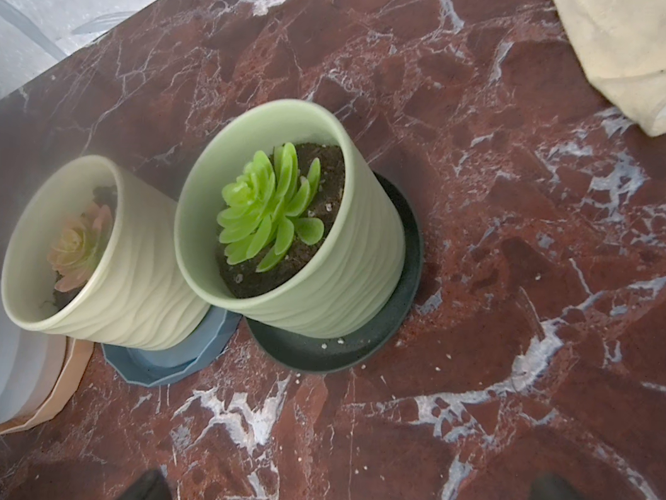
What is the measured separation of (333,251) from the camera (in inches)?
7.19

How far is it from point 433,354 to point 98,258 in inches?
8.06

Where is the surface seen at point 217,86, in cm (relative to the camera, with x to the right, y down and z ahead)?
(-10.8, -14.4, 40.4)

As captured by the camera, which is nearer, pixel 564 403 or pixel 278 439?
pixel 564 403

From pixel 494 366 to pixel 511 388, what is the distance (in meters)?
0.013

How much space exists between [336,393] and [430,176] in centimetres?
14.2

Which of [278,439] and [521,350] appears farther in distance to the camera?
[278,439]

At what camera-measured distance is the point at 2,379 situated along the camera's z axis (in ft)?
1.051

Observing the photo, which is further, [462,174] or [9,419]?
[9,419]

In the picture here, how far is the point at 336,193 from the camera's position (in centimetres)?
21.1

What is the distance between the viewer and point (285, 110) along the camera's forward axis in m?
0.217

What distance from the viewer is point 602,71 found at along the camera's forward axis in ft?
0.791

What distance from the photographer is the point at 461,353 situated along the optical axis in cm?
23.5

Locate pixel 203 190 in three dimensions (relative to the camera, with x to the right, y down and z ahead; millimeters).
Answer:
(-70, -30, 234)

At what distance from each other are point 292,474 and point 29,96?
0.583m

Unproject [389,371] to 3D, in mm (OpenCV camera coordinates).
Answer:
(33, 66, 250)

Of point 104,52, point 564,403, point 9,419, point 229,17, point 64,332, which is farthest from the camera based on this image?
point 104,52

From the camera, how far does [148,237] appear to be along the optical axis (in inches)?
10.06

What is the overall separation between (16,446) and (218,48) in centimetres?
37.9

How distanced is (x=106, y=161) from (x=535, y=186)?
0.845ft

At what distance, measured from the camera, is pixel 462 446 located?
8.69 inches

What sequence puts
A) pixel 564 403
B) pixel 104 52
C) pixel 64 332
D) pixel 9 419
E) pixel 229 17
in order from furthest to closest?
pixel 104 52 > pixel 229 17 > pixel 9 419 > pixel 64 332 > pixel 564 403

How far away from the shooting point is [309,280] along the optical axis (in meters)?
0.183
